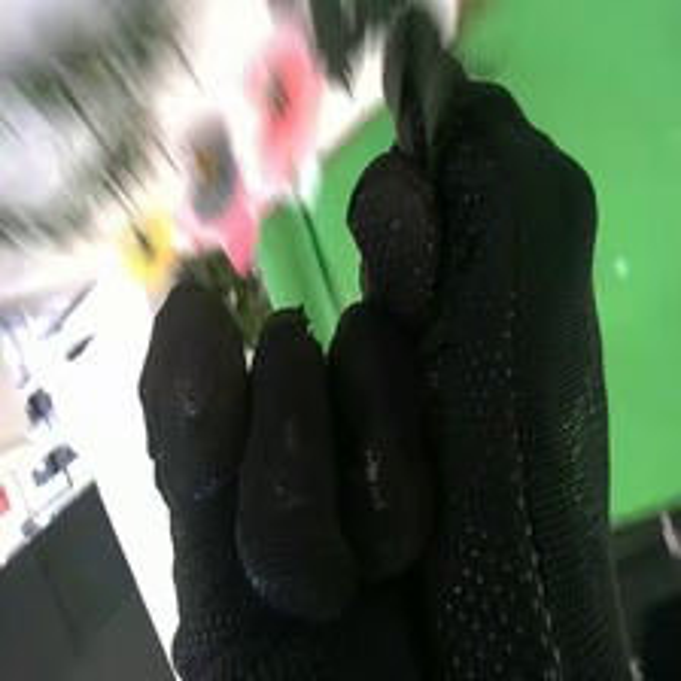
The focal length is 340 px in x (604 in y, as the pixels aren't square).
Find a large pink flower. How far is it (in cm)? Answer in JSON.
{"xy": [284, 83], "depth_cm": 19.9}
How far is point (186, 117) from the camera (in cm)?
18.0
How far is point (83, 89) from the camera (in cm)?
12.3
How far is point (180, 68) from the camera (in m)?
0.15
